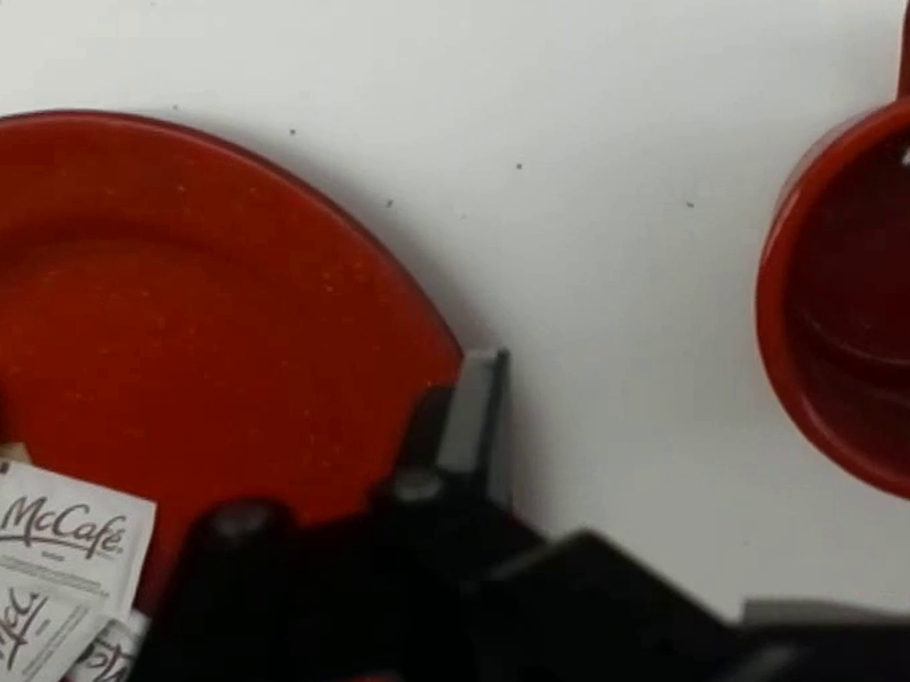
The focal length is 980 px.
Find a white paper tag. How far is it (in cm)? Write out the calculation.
Location: (57, 530)
Opposite edges: (41, 591), (73, 480)
Apparent size = √((73 − 41)² + (591 − 480)²) = 116 px
Actual size ≈ 3.9 cm
Depth = focal length × actual size / apparent size = 980 × 3.9 / 116 = 32.9 cm
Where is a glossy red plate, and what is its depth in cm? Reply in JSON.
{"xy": [205, 344], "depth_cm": 32.0}
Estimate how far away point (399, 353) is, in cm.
29.2
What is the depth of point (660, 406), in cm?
30.3
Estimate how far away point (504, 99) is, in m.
0.293
